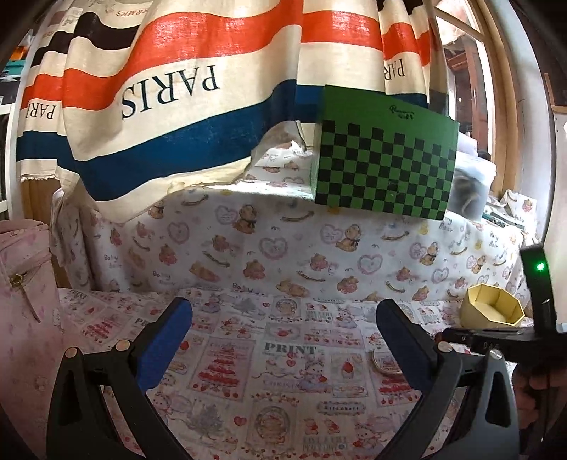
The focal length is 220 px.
From the viewpoint of this photo, the spot at (374, 252) is twenty-seven centimetres away.
The depth of the spot at (142, 321) is twenty-two centimetres.
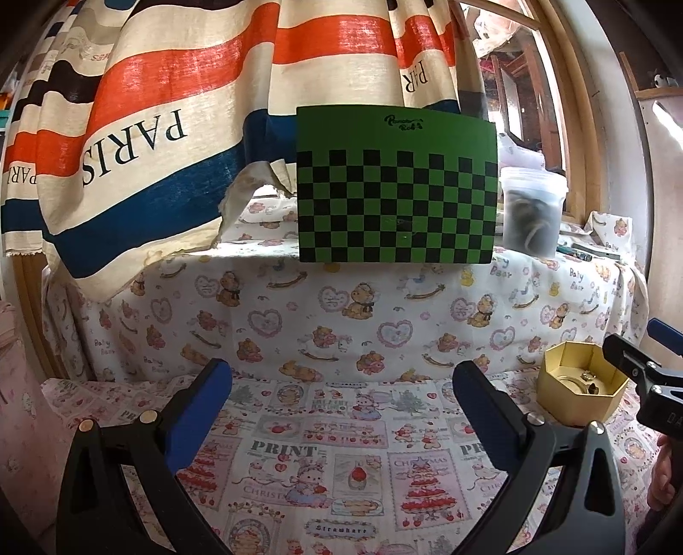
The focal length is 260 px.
From the viewpoint of this photo, the spot at (275, 361) is twenty-seven centimetres away.
The depth of the spot at (212, 354) is twenty-seven centimetres.
